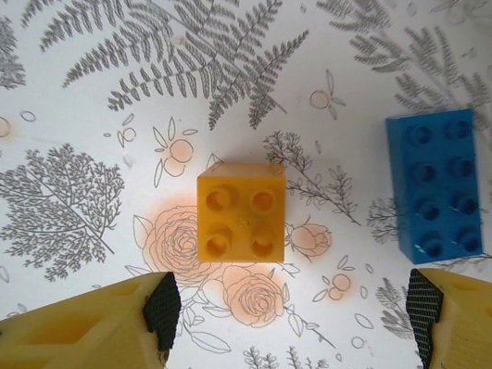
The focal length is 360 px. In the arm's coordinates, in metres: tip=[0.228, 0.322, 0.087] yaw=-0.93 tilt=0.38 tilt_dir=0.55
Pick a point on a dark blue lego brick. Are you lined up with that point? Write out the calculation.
Dark blue lego brick: pixel (432, 146)
Spot straight below the gripper: (289, 243)
Error right in the image ≈ 0.060 m
Error up in the image ≈ 0.032 m
Image right, in the arm's axes = (cos(yaw), sin(yaw)) = (cos(-0.93), sin(-0.93)) = (0.598, -0.802)
Image up, in the arm's axes = (-sin(yaw), cos(yaw)) = (0.802, 0.598)
Move = error right × image right + error up × image up = 0.060 × (0.598, -0.802) + 0.032 × (0.802, 0.598) = (0.062, -0.029) m
Target = tip + move = (0.228, 0.322) + (0.062, -0.029) = (0.290, 0.293) m
Distance to move = √(0.062² + (-0.029)²) = 0.068 m
Lined up (within 0.02 m)? 0.068 ≥ 0.02, so no
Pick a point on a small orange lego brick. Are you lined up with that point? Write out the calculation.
Small orange lego brick: pixel (241, 196)
Spot straight below the gripper: (289, 243)
Error right in the image ≈ -0.017 m
Error up in the image ≈ 0.018 m
Image right, in the arm's axes = (cos(yaw), sin(yaw)) = (cos(-0.93), sin(-0.93)) = (0.598, -0.802)
Image up, in the arm's axes = (-sin(yaw), cos(yaw)) = (0.802, 0.598)
Move = error right × image right + error up × image up = -0.017 × (0.598, -0.802) + 0.018 × (0.802, 0.598) = (0.004, 0.024) m
Target = tip + move = (0.228, 0.322) + (0.004, 0.024) = (0.232, 0.346) m
Distance to move = √(0.004² + 0.024²) = 0.024 m
Lined up (within 0.02 m)? 0.024 ≥ 0.02, so no
